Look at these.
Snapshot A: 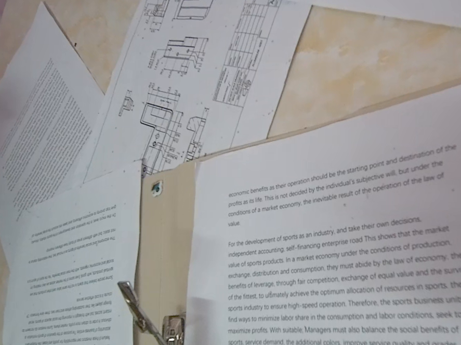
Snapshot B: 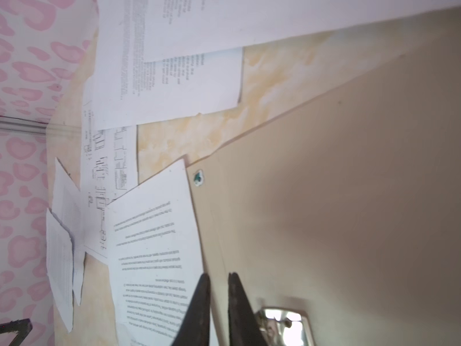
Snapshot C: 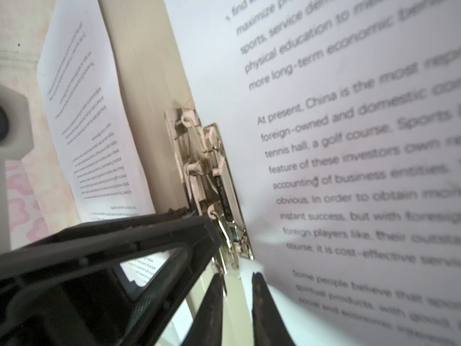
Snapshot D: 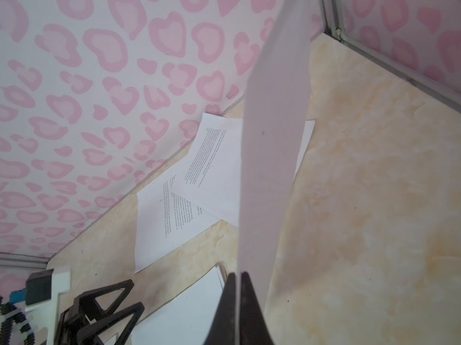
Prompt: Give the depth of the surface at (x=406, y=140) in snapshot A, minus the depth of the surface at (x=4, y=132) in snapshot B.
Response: -39.6 cm.

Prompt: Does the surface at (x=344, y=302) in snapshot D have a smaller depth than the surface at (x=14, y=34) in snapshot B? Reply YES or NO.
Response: YES.

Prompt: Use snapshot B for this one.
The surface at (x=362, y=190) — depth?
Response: 10.0 cm.

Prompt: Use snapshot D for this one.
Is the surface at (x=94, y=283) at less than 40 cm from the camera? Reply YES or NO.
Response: NO.

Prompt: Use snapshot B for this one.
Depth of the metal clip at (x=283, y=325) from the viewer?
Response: 12.2 cm.

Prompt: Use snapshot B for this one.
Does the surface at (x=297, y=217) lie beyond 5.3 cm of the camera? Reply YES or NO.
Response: YES.

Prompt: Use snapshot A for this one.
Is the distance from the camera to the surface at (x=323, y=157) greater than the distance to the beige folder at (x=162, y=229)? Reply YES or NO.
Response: NO.

